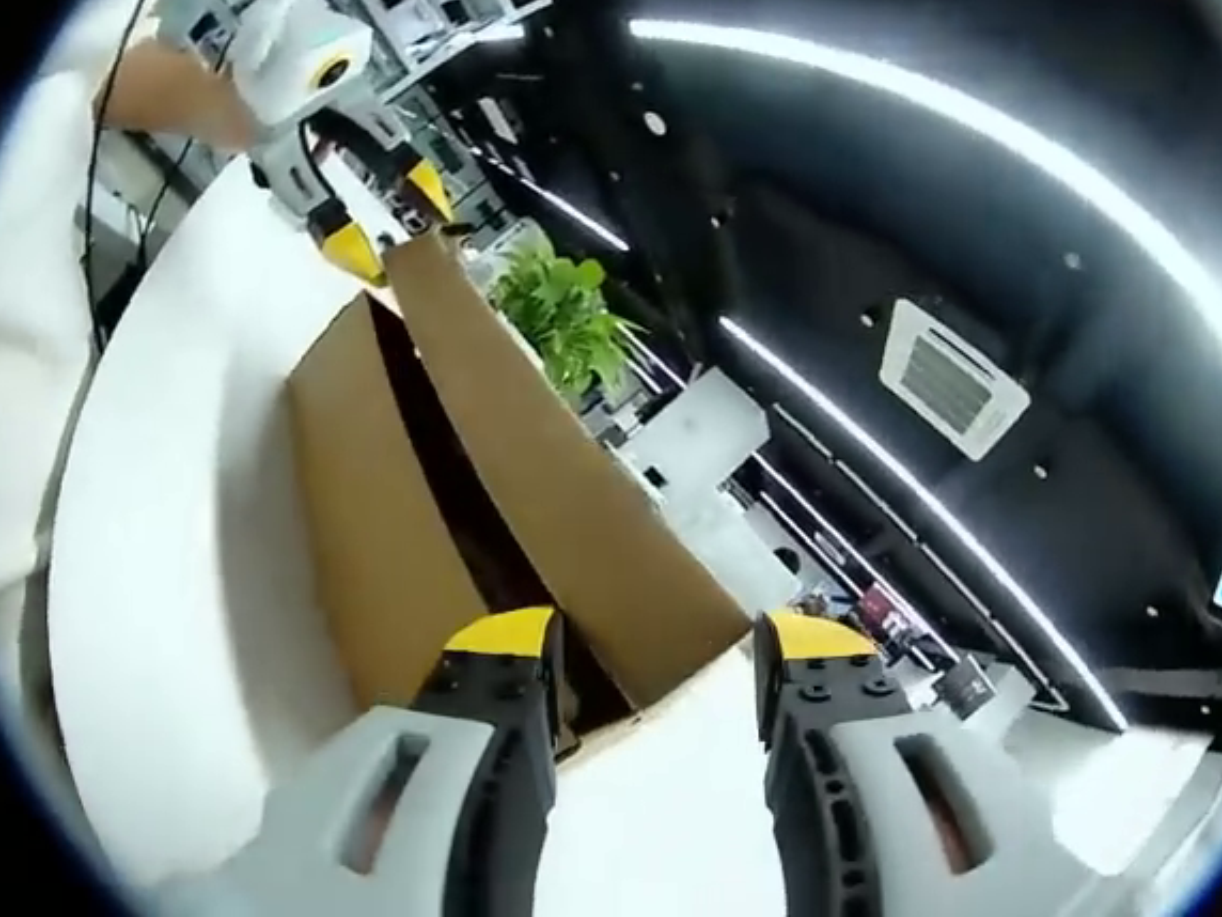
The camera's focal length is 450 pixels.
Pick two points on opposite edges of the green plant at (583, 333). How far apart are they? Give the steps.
Real size ≈ 33.7 cm
Edges: (522, 251), (619, 381)
Size in the image = sqrt((619 - 522)^2 + (381 - 251)^2) = 162 px
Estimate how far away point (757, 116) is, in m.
2.258
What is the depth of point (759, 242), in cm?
326.4
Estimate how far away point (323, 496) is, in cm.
18.4
